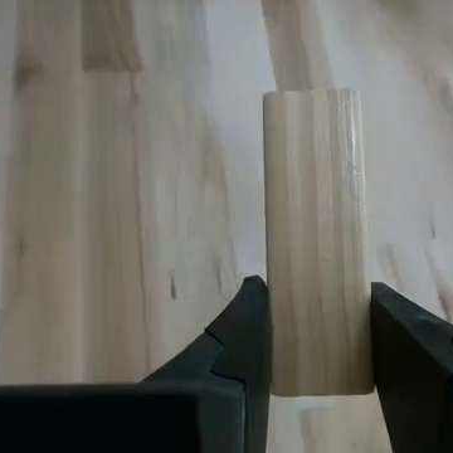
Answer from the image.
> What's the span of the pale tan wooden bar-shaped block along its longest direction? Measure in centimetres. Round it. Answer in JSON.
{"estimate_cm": 8}
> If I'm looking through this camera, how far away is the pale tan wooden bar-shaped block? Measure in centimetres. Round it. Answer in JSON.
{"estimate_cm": 10}
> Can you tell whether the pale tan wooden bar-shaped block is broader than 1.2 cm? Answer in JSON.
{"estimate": true}
